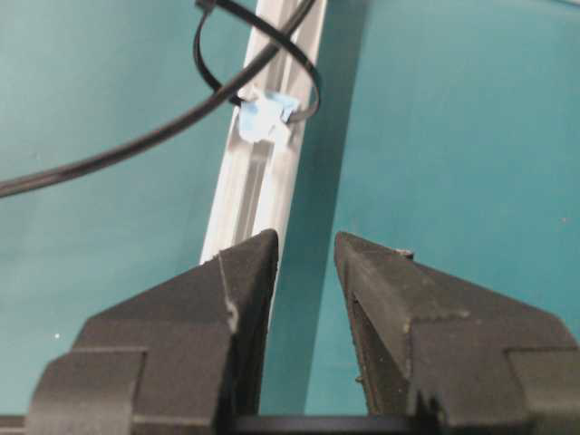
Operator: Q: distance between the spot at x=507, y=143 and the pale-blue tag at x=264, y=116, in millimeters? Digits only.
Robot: 121
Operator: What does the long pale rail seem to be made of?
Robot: It seems to be made of metal, probably aluminum.
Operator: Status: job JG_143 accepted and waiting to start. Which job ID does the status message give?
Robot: JG_143
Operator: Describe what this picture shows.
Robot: Two dark gripper fingers point toward a pale grooved rail on a teal surface, with a black cable crossing the rail near a small pale-blue piece held by a thin black loop.
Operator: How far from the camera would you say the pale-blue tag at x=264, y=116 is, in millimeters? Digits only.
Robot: 226
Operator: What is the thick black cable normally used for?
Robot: A cable like this normally carries power or signals.
